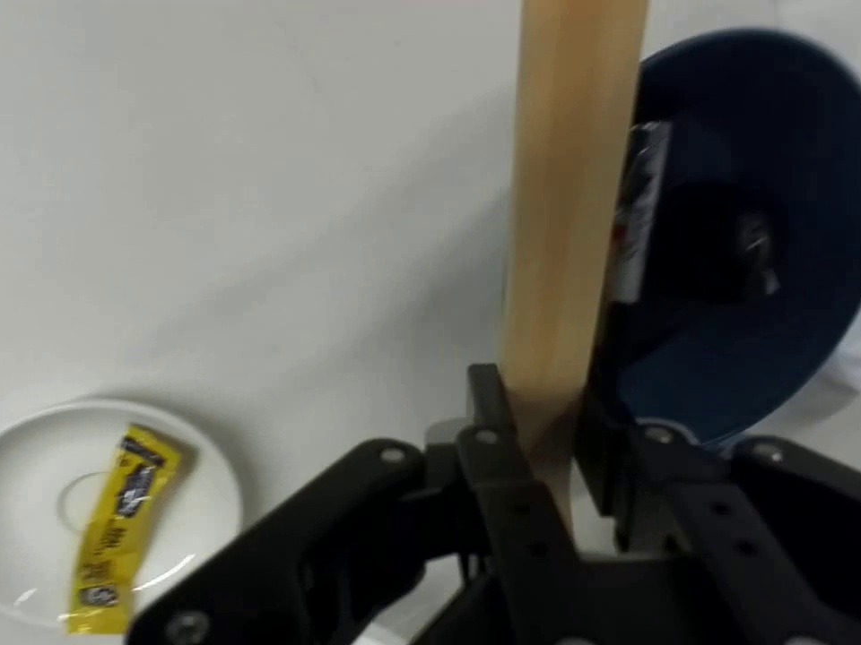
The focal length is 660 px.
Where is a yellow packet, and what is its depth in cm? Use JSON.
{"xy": [120, 528], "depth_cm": 29.5}
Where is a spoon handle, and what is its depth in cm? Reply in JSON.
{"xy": [572, 180], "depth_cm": 12.1}
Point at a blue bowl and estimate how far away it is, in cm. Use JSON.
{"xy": [819, 180], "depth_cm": 29.5}
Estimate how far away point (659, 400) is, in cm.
33.6
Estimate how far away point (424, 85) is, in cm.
27.7
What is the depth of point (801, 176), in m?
0.300
